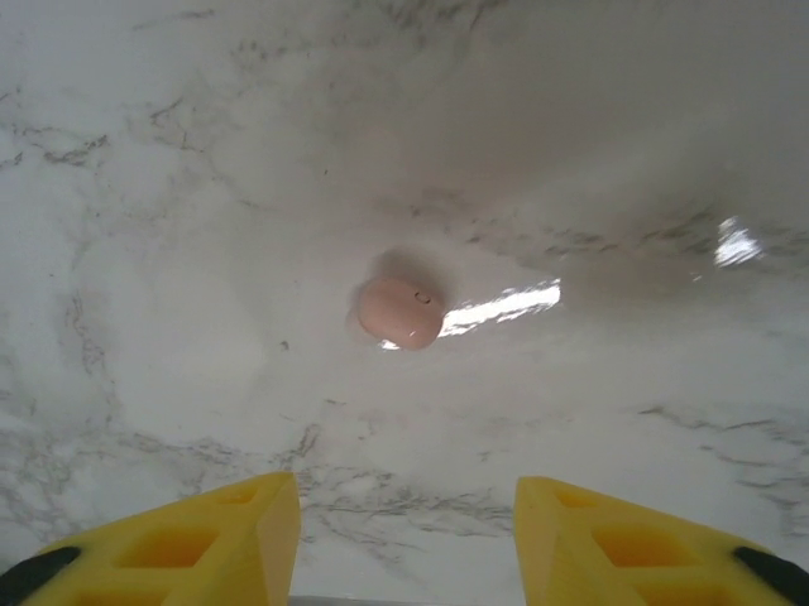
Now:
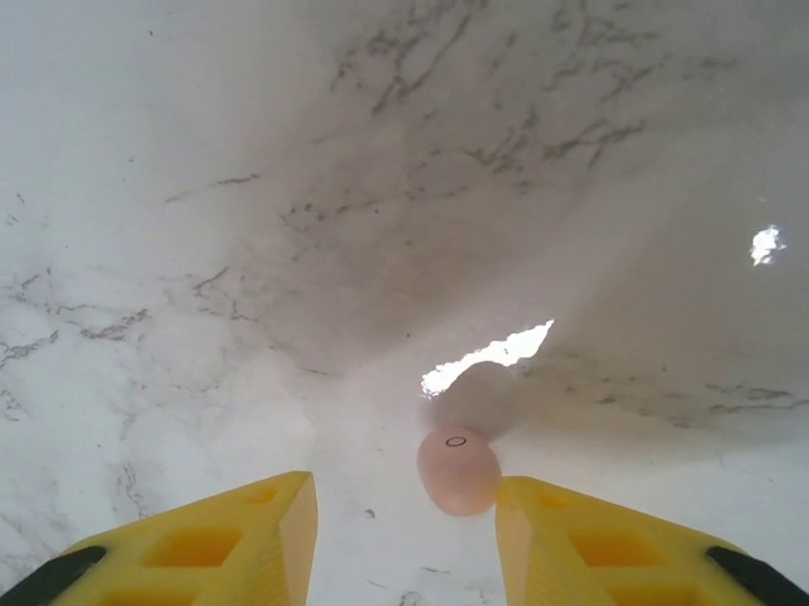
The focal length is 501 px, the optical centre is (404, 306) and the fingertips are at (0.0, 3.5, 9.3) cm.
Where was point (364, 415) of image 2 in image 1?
[286, 248]
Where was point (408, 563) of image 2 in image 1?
[314, 396]
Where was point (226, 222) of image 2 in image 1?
[184, 55]
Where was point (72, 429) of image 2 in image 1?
[27, 257]
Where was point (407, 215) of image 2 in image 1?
[332, 60]
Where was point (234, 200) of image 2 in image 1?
[192, 33]
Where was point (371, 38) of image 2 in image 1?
out of view
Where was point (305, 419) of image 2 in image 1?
[237, 250]
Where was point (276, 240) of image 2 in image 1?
[225, 75]
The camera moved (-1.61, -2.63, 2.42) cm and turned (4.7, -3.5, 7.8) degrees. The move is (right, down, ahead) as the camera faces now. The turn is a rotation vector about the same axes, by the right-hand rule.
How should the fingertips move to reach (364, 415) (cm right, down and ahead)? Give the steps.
Same point in image 1: (286, 248)
Lens distortion: small
Corrected for the turn = (286, 248) rotated by (-4.7, 3.5, -7.8) degrees = (314, 304)
Parallax in y = 304 - 415 = -111 px
Pixels from centre = 304 - 306 = -2 px
Depth = (focal length * move down - pixels from centre * move ahead) / parallax = (501 * (-2.63) - (-2) * 2.42) / (-111) = (-1317.63 - (-4.84)) / (-111) = -1312.79 / (-111) = 11.8 cm
Right of the camera = (x - centre x) * depth / focal length = (364 - 404) * 11.8 / 501 = -0.9 cm
Down from the camera = (y - centre y) * depth / focal length = (415 - 306) * 11.8 / 501 = 2.6 cm
Offset = (right, down, depth) - fingertips = (-0.9, 2.6, 11.8) - (0.0, 3.5, 9.3) = (-0.9, -0.9, 2.5) cm
Is that point where the fingertips would close? no
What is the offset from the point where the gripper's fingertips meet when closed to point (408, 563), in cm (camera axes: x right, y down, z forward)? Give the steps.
Same point in image 1: (314, 396)
Lens distortion: small
Corrected for the turn = (314, 396) rotated by (-4.7, 3.5, -7.8) degrees = (360, 448)
Parallax in y = 448 - 563 = -115 px
Pixels from centre = 448 - 306 = 142 px
Depth = (focal length * move down - pixels from centre * move ahead) / parallax = (501 * (-2.63) - 142 * 2.42) / (-115) = (-1317.63 - 343.64) / (-115) = -1661.27 / (-115) = 14.4 cm
Right of the camera = (x - centre x) * depth / focal length = (408 - 404) * 14.4 / 501 = 0.1 cm
Down from the camera = (y - centre y) * depth / focal length = (563 - 306) * 14.4 / 501 = 7.4 cm
Offset = (right, down, depth) - fingertips = (0.1, 7.4, 14.4) - (0.0, 3.5, 9.3) = (0.1, 3.9, 5.1) cm
Is that point where the fingertips would close? no
